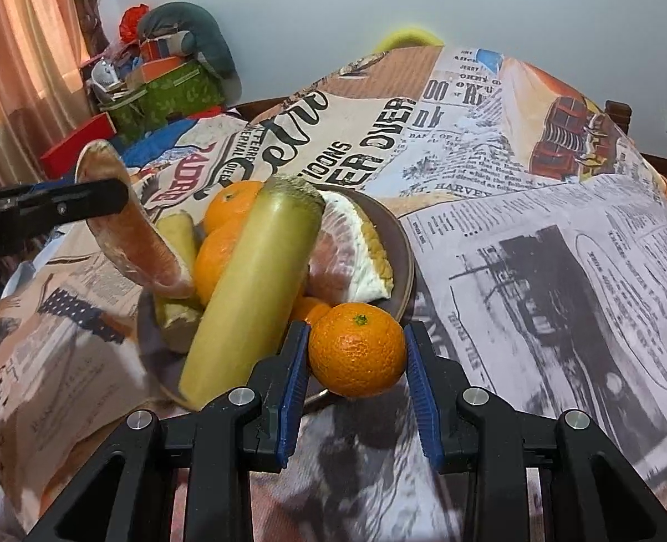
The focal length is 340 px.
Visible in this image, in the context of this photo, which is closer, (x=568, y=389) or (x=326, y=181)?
(x=568, y=389)

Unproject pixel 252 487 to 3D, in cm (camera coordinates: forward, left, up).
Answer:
(13.5, 3.9, -10.2)

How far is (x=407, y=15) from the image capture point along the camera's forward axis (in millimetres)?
1053

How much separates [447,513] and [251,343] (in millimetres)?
112

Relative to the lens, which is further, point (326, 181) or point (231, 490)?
point (326, 181)

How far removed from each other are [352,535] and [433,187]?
25.0 cm

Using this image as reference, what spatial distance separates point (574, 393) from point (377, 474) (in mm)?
108

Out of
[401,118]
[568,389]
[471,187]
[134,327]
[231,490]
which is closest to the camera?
[231,490]

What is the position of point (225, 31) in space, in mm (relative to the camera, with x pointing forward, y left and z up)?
(1329, 556, 1159)

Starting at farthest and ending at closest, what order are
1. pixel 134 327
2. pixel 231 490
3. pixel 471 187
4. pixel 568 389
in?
pixel 471 187, pixel 134 327, pixel 568 389, pixel 231 490

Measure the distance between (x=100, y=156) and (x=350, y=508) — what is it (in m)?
0.203

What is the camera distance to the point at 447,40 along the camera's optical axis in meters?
1.078

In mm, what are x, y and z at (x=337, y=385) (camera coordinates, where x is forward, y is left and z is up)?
(104, -1, -36)

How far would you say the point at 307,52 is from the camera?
4.315ft

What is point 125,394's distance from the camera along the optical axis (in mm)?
183

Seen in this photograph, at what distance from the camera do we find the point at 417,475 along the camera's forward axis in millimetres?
127

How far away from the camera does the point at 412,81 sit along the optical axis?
1.461 feet

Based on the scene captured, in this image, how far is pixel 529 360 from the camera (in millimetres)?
153

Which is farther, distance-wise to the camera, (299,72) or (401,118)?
(299,72)

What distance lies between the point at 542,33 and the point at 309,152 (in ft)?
4.021

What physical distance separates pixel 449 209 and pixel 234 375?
18.5 cm

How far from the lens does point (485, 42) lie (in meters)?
1.021

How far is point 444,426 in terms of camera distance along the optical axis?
7.2 cm
